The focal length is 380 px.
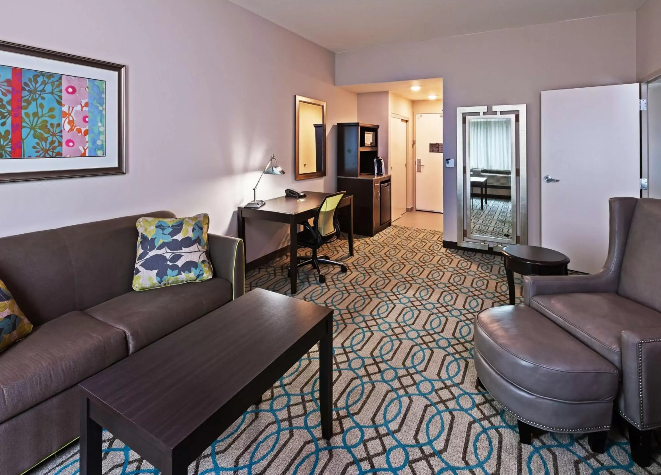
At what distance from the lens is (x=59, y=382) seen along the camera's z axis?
1.59 m

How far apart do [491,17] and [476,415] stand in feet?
12.9

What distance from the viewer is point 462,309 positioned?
10.3 feet

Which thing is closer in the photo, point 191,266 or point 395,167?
point 191,266

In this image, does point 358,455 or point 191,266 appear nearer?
point 358,455

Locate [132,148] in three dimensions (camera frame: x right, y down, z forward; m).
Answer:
(-1.47, -0.66, 2.85)

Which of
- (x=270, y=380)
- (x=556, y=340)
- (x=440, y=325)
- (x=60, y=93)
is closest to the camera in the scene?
(x=270, y=380)

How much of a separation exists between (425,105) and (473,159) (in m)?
2.99

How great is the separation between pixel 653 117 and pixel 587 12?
1.24 metres

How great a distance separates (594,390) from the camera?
1.54 meters

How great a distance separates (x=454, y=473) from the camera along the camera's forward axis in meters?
1.56

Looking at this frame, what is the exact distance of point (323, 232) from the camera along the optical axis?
396 centimetres

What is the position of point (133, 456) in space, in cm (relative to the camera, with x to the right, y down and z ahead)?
(-85, 94, 165)

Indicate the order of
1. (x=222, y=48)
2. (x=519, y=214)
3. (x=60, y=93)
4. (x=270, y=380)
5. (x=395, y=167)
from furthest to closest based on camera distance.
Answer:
(x=395, y=167) → (x=519, y=214) → (x=222, y=48) → (x=60, y=93) → (x=270, y=380)

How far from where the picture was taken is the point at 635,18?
381 cm

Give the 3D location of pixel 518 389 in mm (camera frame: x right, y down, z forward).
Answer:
(813, 655, 1655)

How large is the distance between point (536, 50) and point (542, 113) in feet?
2.42

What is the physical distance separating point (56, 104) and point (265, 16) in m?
2.40

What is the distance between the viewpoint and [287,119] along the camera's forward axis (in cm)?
454

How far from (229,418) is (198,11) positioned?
3325 millimetres

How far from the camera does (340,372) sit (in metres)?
2.28

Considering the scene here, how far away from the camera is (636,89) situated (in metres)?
3.65
